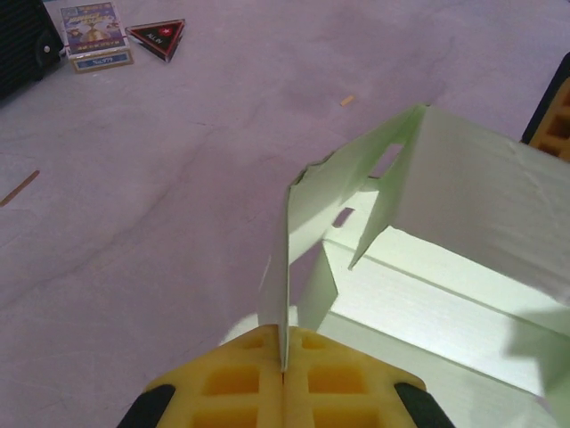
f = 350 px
Measured in 3D, the distance from the spot at pixel (127, 33) to the spot at pixel (462, 218) is 42 centimeters.
The spot at pixel (190, 133) sits 33 centimeters from the camera.
With the spot at pixel (79, 399) set to zero depth, the spot at pixel (212, 216) sits at 7 centimeters.
Between the spot at pixel (150, 32) and the spot at pixel (462, 218), the one closer to the camera is the spot at pixel (462, 218).
